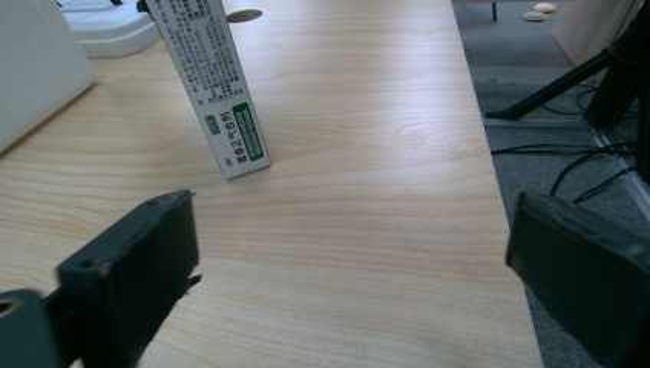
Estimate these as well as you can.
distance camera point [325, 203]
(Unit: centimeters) Approximately 17.3 cm.
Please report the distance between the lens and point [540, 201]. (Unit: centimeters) 7.6 cm, roughly.
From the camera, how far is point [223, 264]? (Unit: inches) Maybe 5.9 in.
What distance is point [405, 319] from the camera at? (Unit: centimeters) 12.5 cm or so.
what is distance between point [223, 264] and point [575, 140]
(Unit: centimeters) They're about 130.9 cm apart.
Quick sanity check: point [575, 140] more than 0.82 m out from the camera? Yes
